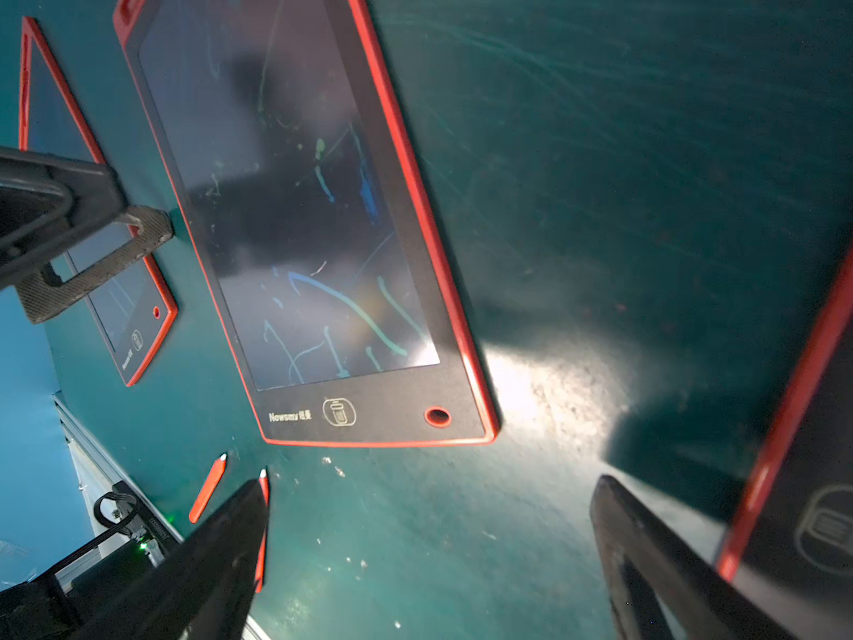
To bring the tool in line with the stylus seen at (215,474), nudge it left.
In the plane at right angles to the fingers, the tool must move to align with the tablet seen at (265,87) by 65mm left and 95mm up.
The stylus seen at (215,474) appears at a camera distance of 254mm.
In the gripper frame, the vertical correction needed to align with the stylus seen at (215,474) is 127mm down.
